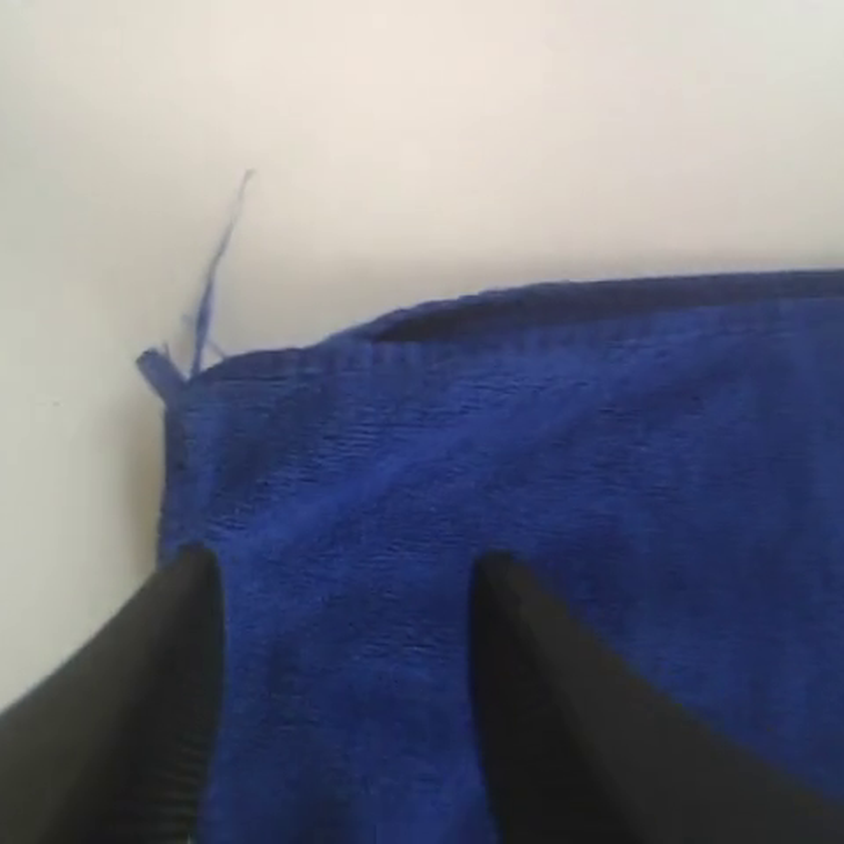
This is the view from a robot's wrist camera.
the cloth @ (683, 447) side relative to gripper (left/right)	right
